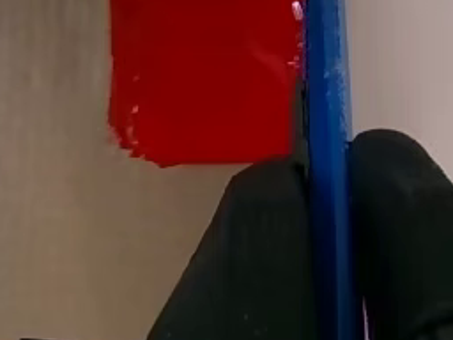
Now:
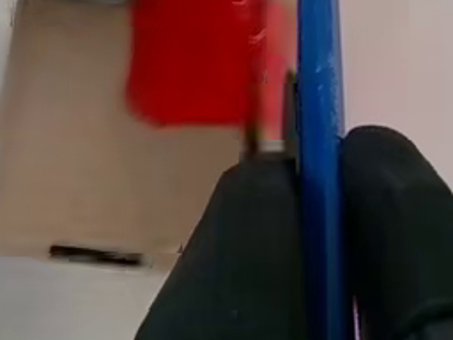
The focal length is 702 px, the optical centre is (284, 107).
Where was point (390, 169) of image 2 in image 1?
on the gripper
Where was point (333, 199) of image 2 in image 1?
on the gripper
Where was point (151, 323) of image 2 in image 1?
on the gripper
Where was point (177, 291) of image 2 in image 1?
on the gripper
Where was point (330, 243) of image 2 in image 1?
on the gripper
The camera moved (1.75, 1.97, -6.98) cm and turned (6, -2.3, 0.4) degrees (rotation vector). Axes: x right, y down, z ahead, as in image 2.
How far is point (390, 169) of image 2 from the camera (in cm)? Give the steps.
Match in image 1: it moves with the camera, so can't triangulate
Estimated depth ≈ 7.8 cm
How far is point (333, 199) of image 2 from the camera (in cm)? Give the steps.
Match in image 1: it moves with the camera, so can't triangulate
Estimated depth ≈ 7.9 cm
